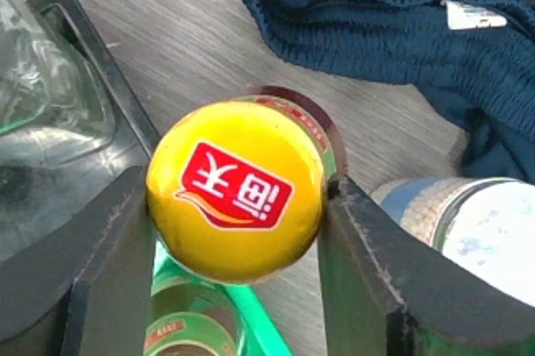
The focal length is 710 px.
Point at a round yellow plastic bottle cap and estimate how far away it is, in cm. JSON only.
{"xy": [238, 169], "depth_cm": 12.6}
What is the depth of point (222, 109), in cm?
12.8
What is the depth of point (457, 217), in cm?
27.0
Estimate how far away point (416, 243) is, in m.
0.100
